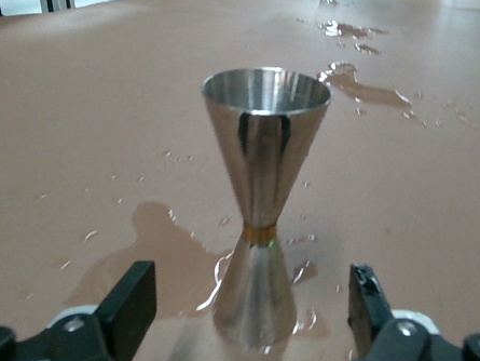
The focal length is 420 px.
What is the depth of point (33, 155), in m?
0.318
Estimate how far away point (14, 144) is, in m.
0.330
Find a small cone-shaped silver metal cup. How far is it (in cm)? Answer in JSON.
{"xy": [245, 96], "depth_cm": 17.2}
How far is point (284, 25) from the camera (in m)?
0.790
